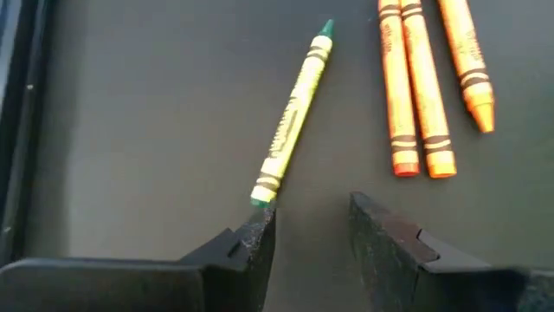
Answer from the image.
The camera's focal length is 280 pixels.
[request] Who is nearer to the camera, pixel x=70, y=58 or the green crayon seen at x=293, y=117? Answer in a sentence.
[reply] In this photo, of pixel x=70, y=58 and the green crayon seen at x=293, y=117, the one closer to the camera is the green crayon seen at x=293, y=117.
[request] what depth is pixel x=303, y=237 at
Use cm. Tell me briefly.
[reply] The distance from the camera to pixel x=303, y=237 is 11.0 cm.
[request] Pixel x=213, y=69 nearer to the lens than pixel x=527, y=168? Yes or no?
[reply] No
